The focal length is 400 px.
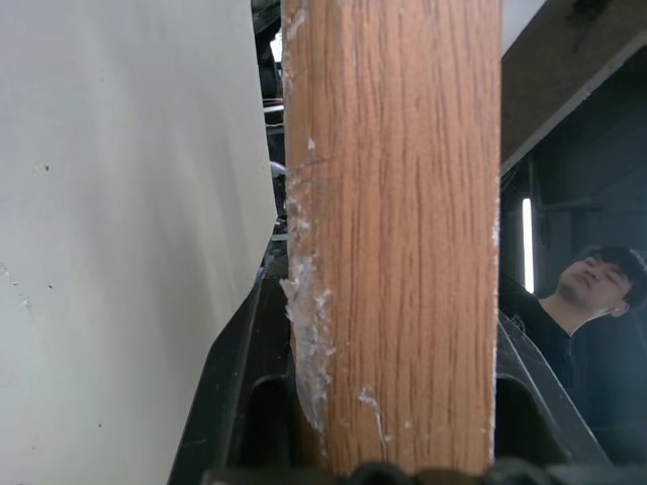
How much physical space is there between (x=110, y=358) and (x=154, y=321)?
37 mm

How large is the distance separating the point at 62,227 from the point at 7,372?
0.056 m

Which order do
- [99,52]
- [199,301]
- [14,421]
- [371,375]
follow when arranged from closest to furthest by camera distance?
[371,375] < [14,421] < [99,52] < [199,301]

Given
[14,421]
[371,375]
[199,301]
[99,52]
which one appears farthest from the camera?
[199,301]

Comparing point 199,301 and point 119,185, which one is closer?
point 119,185

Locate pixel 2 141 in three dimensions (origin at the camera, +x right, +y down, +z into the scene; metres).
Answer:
(-0.108, -0.034, 0.132)

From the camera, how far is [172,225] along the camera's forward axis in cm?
24.0

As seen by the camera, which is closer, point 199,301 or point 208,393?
point 208,393

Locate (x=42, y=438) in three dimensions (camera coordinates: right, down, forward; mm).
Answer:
(-99, 68, 138)

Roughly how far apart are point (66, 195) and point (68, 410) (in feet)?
0.276

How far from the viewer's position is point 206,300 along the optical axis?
0.281 metres

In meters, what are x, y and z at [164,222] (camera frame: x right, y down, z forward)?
(-0.092, -0.012, 0.231)

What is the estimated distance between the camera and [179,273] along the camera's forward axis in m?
0.244

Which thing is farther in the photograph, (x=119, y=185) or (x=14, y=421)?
(x=119, y=185)

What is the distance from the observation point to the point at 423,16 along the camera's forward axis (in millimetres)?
52

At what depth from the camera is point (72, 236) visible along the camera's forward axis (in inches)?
6.31

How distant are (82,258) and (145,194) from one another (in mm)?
59

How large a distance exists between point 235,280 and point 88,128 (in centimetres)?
19.4

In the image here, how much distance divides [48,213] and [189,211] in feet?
0.386

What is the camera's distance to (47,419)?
14.1 cm

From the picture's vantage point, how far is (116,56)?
0.200m

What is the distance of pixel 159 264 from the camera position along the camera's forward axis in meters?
0.222

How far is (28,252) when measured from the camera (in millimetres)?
140
